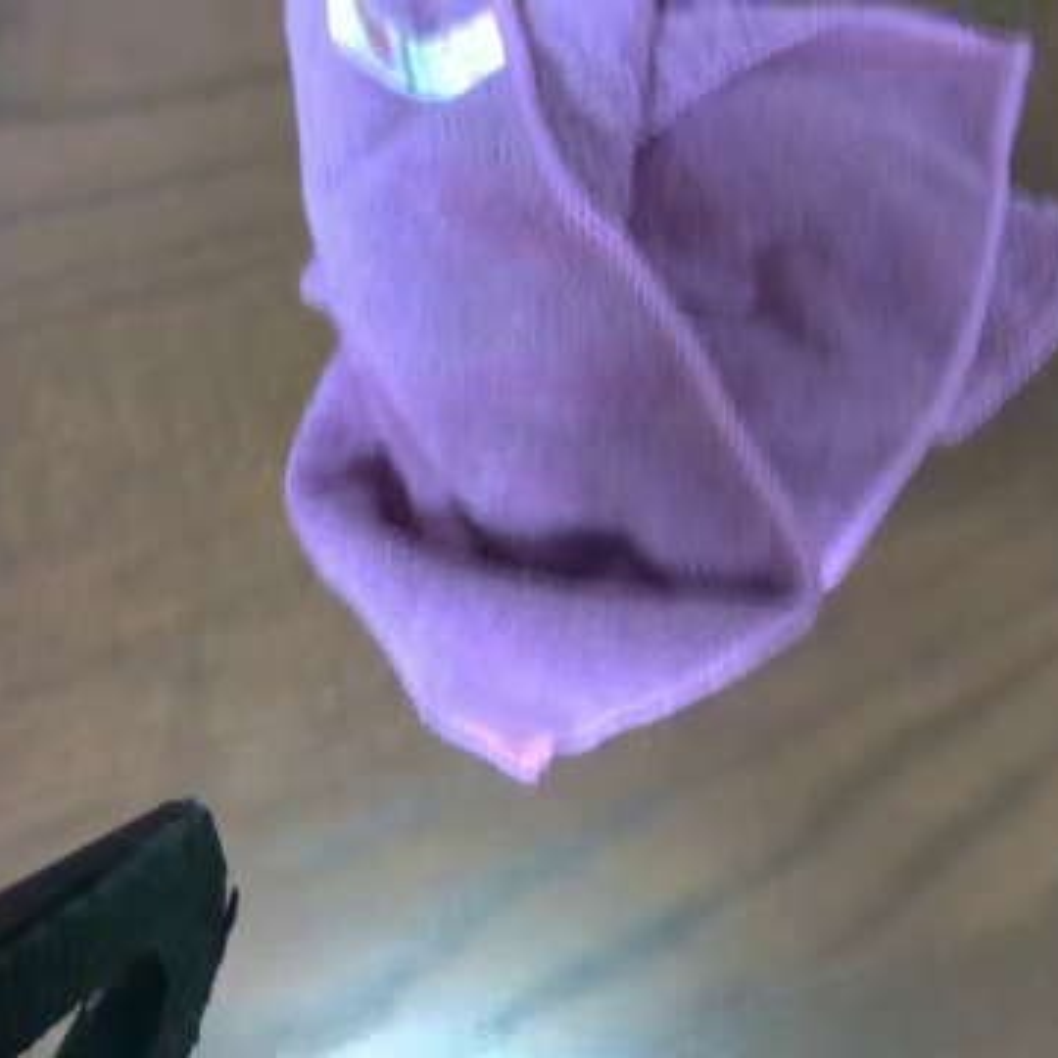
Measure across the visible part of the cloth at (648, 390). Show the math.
True span ≈ 15.1 cm
Endpoints: (315, 390), (1015, 390)
Span in the image = 1015 - 315 = 700 px
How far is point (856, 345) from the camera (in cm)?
19.9
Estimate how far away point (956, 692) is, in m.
0.206
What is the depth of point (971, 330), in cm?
19.4
